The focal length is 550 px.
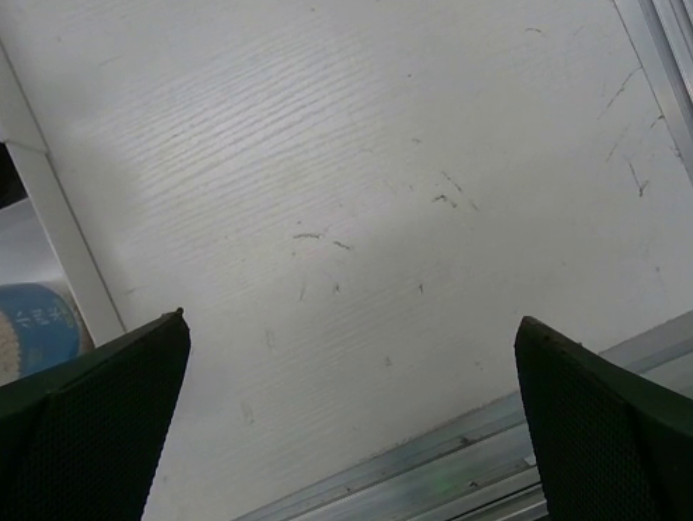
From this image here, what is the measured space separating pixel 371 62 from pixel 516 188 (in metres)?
0.118

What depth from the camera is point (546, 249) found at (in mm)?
333

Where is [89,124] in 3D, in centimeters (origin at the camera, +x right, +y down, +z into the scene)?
(-15.6, -8.3, 34.1)

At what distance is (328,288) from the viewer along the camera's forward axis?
33.8cm

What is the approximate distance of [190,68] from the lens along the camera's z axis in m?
0.339

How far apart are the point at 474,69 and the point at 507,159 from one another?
5.8 cm

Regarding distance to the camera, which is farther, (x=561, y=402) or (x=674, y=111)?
(x=674, y=111)

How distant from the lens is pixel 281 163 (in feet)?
1.108

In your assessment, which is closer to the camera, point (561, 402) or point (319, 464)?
point (561, 402)

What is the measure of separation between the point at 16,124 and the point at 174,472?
22.5cm

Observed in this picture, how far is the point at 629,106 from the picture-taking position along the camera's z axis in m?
0.329

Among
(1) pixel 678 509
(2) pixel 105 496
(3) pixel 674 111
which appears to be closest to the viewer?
(1) pixel 678 509

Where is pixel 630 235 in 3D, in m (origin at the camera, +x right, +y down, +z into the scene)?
(0.176, -0.016, 0.330)

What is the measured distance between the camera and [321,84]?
0.336 metres

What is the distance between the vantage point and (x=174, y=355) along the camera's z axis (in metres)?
0.143

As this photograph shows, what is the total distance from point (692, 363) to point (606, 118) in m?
0.165

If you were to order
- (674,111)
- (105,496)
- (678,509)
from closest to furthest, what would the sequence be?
(678,509), (105,496), (674,111)

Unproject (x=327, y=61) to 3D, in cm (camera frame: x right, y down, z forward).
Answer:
(-1.1, -12.1, 33.5)

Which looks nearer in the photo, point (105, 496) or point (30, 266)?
point (105, 496)

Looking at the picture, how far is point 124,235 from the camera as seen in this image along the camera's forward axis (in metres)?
0.342

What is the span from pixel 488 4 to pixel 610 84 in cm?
8.9

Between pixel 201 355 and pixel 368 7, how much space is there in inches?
9.28

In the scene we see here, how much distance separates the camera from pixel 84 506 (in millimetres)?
100
